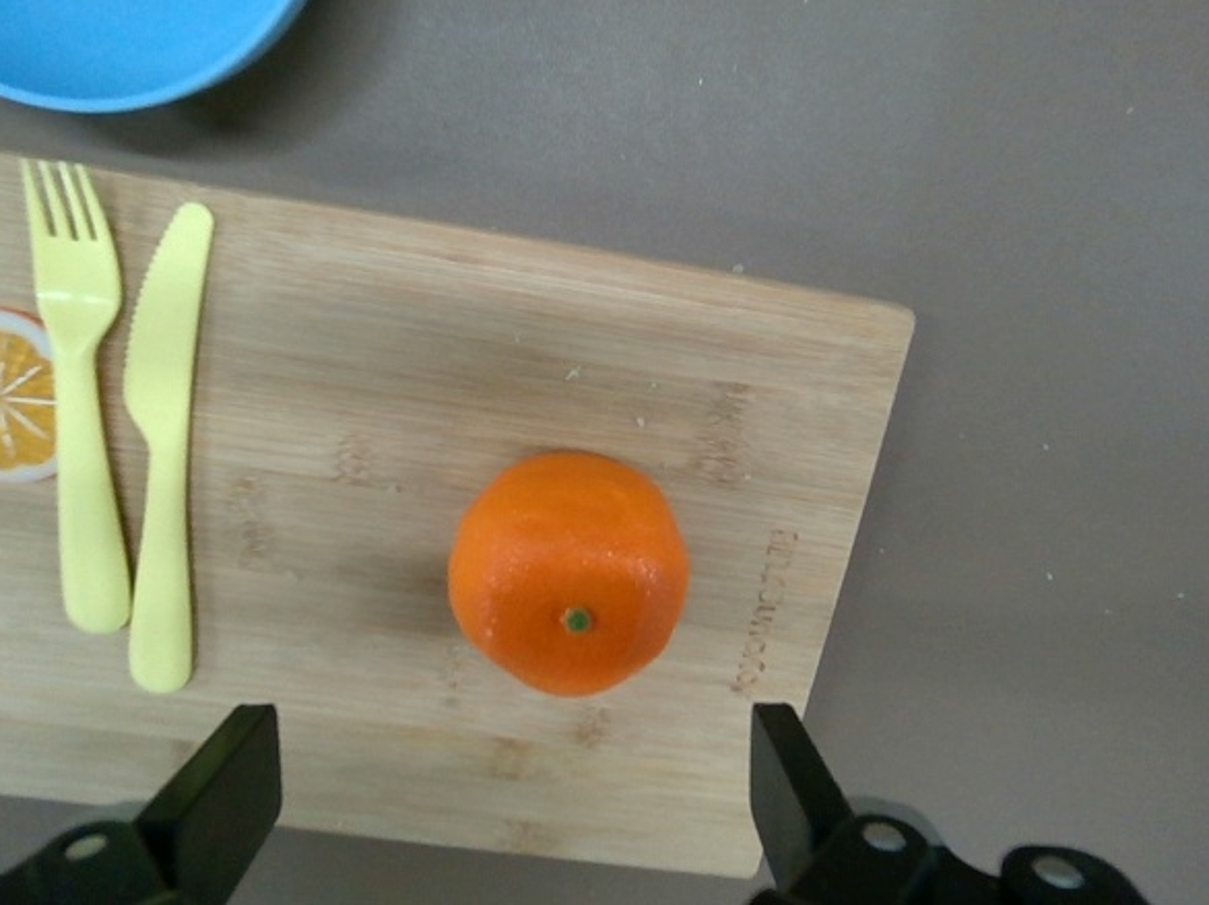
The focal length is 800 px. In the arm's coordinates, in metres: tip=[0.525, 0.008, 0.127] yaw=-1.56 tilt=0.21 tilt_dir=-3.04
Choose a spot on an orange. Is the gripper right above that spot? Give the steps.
Orange: pixel (568, 574)
Where the gripper would land: (526, 572)
Gap right in the image ≈ 0.012 m
Gap up in the image ≈ -0.001 m
Image right, in the arm's axes = (cos(yaw), sin(yaw)) = (cos(-1.56), sin(-1.56)) = (0.011, -1.000)
Image up, in the arm's axes = (-sin(yaw), cos(yaw)) = (1.000, 0.011)
Move = gap right × image right + gap up × image up = 0.012 × (0.011, -1.000) + (-0.001) × (1.000, 0.011) = (-0.001, -0.012) m
Goal = tip + move = (0.525, 0.008) + (-0.001, -0.012) = (0.524, -0.004) m
Distance to move = √((-0.001)² + (-0.012)²) = 0.012 m
Lined up (within 0.02 m)? 0.012 < 0.02, so yes
